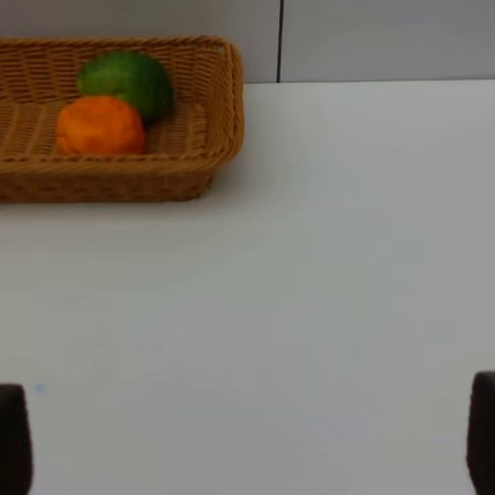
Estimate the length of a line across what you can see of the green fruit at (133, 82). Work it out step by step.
True size ≈ 9.0 cm
Opposite edges: (85, 62), (173, 100)
Apparent size = √((173 − 85)² + (100 − 62)²) = 96 px
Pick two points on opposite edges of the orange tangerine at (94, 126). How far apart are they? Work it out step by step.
True size ≈ 7.7 cm
Opposite edges: (56, 126), (143, 126)
Apparent size = 143 − 56 = 87 px
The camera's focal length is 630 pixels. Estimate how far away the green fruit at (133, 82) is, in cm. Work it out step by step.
Distance = focal length × true size ÷ apparent size = 630 × 9.0 ÷ 96 = 59.1 cm
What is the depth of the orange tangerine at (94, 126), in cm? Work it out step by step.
Distance = focal length × true size ÷ apparent size = 630 × 7.7 ÷ 87 = 55.8 cm
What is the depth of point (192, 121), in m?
0.64
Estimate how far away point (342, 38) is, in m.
0.66
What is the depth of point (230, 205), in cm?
56.0
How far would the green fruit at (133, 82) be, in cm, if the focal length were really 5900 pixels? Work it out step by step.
Distance = focal length × true size ÷ apparent size = 5900 × 9.0 ÷ 96 = 553.1 cm
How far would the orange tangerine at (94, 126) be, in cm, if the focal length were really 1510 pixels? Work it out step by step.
Distance = focal length × true size ÷ apparent size = 1510 × 7.7 ÷ 87 = 133.6 cm
